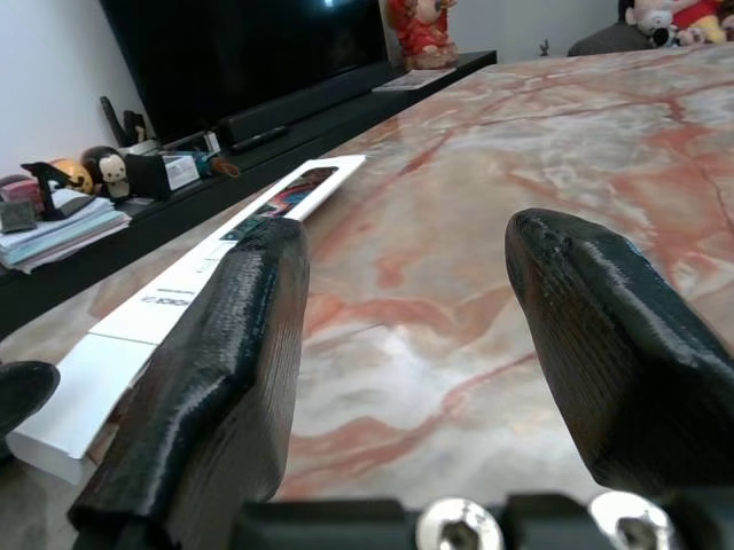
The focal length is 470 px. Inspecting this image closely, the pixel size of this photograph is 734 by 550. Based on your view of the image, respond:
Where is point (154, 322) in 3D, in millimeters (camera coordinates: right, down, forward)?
(-114, 28, 255)

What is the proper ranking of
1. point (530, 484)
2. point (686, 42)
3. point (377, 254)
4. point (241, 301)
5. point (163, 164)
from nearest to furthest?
1. point (241, 301)
2. point (530, 484)
3. point (377, 254)
4. point (163, 164)
5. point (686, 42)

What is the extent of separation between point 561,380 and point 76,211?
1.067 m

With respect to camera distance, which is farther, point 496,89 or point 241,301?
point 496,89

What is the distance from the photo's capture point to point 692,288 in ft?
0.760

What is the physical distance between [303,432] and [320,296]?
0.106 meters

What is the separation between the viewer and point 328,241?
36.3 centimetres

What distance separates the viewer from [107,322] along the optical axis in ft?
0.846

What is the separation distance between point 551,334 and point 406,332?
17.1 cm

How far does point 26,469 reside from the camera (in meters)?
0.219

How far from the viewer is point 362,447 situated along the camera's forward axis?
0.634ft

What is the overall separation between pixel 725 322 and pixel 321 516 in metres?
0.229

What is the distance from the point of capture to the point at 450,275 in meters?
0.286

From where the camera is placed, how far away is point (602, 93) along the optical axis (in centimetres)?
53.9

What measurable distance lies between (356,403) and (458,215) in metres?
0.186

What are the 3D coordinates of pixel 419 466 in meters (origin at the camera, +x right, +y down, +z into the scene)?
(0.022, 0.076, 0.180)

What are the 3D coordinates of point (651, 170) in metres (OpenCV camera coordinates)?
(0.216, -0.075, 0.346)

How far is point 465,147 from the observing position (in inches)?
18.76

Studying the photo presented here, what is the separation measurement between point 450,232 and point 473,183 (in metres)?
0.082

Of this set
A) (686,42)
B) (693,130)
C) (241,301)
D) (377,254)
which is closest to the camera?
(241,301)

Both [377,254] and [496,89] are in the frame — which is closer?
[377,254]

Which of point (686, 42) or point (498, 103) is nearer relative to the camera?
point (498, 103)

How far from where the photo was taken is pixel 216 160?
3.586ft
